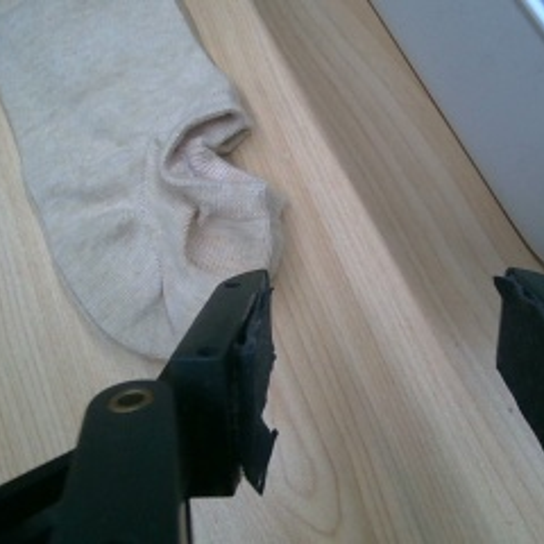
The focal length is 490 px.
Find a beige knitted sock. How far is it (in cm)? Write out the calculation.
Position in the image: (159, 221)
Edges: (32, 197), (240, 114)
Size in pixels = sqrt((240 - 32)^2 + (197 - 114)^2) = 224 px
True size: about 8.5 cm
Distance from the camera = focal length * true size / size in pixels = 490 * 8.5 / 224 = 18.6 cm
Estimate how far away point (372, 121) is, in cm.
19.5
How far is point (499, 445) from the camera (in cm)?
16.0
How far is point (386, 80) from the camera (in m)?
0.200
